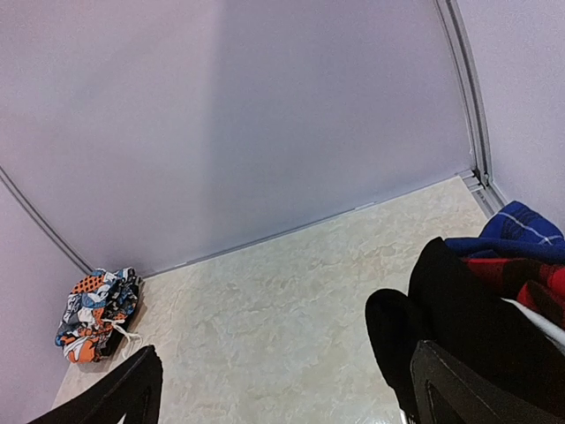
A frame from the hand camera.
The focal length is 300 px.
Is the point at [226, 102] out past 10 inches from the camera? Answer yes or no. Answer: Yes.
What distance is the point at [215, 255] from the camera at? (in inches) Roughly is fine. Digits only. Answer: 30
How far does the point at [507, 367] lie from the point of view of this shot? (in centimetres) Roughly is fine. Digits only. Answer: 15
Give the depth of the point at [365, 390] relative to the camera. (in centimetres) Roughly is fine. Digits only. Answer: 33
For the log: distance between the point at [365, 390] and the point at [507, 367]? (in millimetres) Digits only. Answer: 222
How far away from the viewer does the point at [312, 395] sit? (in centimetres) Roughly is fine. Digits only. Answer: 36
